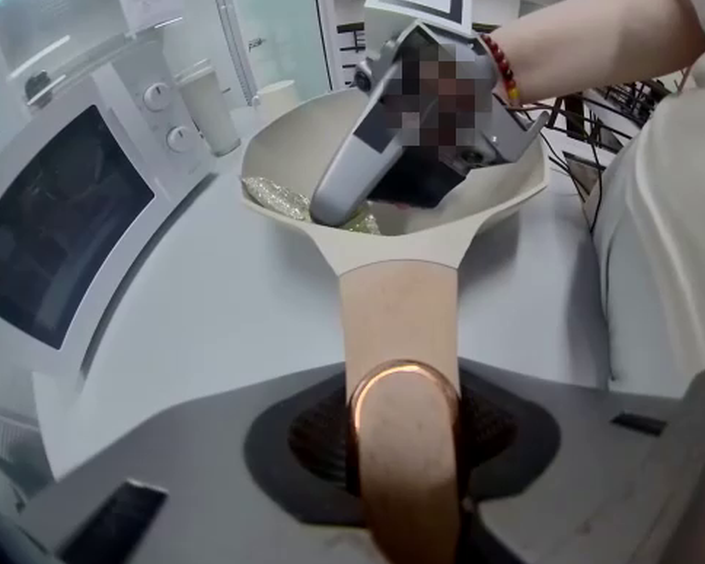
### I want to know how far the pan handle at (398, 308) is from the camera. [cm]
The pan handle at (398, 308) appears at a camera distance of 9.1 cm.

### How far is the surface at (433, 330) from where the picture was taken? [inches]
The surface at (433, 330) has a depth from the camera of 3.4 in.

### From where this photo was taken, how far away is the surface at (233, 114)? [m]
The surface at (233, 114) appears at a camera distance of 0.586 m.

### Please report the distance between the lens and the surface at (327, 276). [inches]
The camera is separated from the surface at (327, 276) by 8.6 in.

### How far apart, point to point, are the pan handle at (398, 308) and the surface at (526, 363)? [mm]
The pan handle at (398, 308) and the surface at (526, 363) are 141 mm apart.

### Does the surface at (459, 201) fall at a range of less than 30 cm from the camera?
yes

